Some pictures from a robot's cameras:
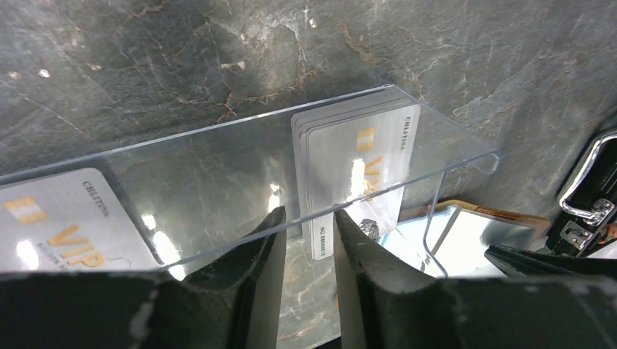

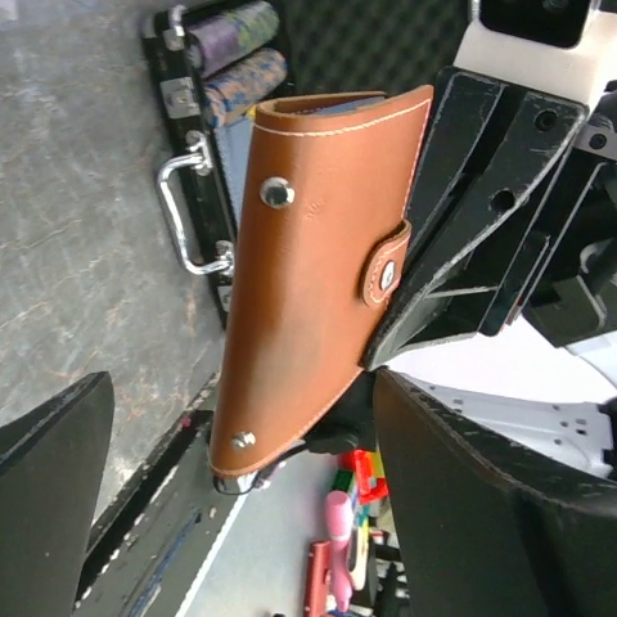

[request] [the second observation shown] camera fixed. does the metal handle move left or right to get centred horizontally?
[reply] right
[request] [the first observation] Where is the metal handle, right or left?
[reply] right
